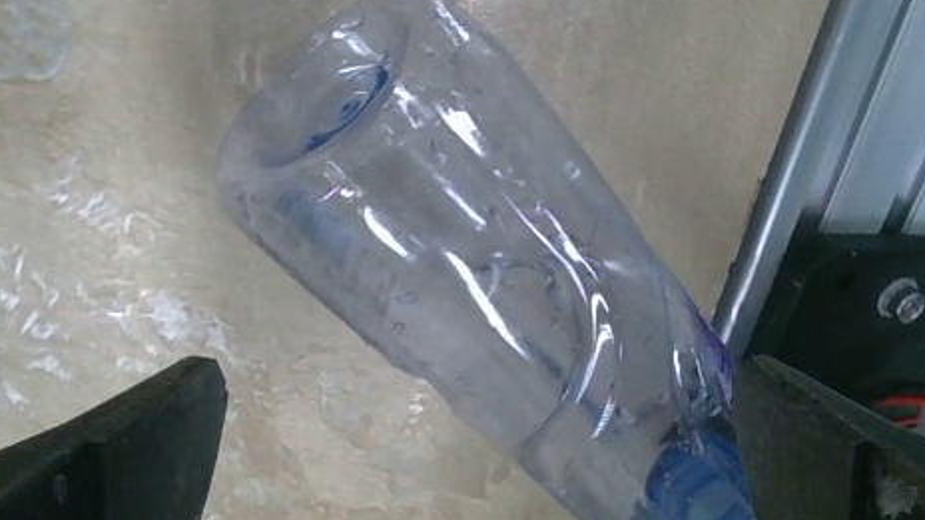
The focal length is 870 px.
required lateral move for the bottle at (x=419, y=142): Left.
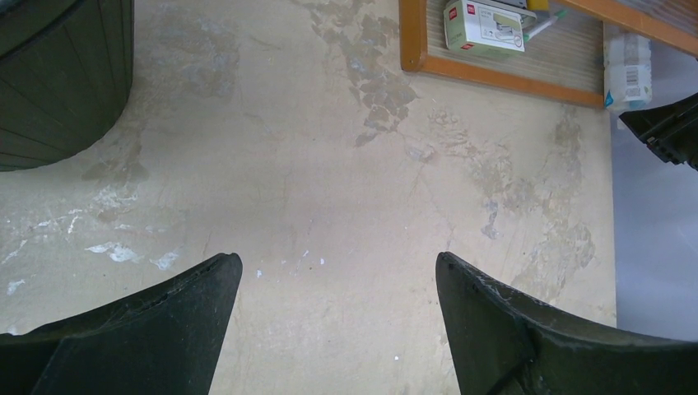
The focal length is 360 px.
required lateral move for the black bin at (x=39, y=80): Left.
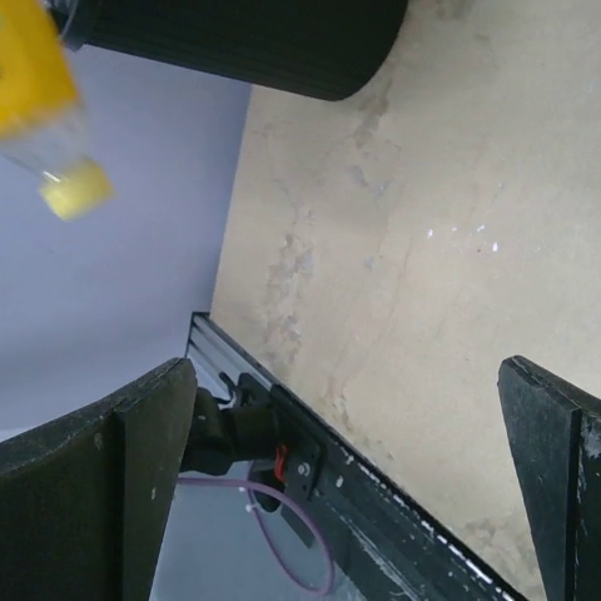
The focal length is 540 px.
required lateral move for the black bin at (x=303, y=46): Left.
